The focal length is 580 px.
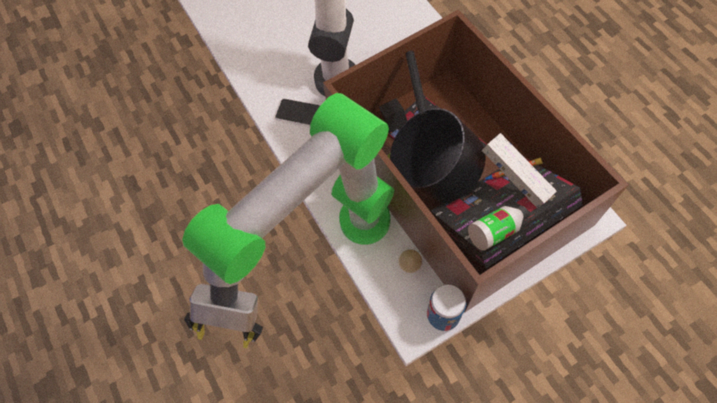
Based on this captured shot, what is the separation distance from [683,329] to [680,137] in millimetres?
821

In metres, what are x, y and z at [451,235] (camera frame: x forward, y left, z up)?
(1.371, -0.221, -0.081)

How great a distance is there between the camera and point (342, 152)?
3.325ft

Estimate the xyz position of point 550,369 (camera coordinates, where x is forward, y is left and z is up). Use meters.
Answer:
(2.030, -0.673, -0.588)

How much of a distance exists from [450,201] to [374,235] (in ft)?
0.67

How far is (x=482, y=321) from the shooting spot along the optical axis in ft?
6.93

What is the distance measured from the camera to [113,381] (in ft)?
6.82

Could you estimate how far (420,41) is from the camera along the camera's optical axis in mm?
1453

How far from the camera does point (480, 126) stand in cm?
156.3

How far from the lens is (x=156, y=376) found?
81.83 inches

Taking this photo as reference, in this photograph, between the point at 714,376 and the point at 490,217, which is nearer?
the point at 490,217

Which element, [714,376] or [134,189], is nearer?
[714,376]

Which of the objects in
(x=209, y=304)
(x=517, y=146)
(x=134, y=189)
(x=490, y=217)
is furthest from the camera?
(x=134, y=189)

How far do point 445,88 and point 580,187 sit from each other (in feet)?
1.55

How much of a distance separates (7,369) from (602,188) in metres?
2.10

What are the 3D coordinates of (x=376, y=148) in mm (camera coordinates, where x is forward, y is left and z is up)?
(1056, -33, 97)

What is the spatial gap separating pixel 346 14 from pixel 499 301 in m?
0.80

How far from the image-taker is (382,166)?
4.318 feet

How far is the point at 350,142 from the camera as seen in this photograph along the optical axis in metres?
0.99

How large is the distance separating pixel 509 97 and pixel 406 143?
280mm

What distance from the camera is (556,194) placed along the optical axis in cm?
131.5

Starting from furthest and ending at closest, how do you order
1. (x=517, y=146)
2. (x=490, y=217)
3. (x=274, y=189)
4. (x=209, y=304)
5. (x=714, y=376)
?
(x=714, y=376), (x=517, y=146), (x=490, y=217), (x=209, y=304), (x=274, y=189)
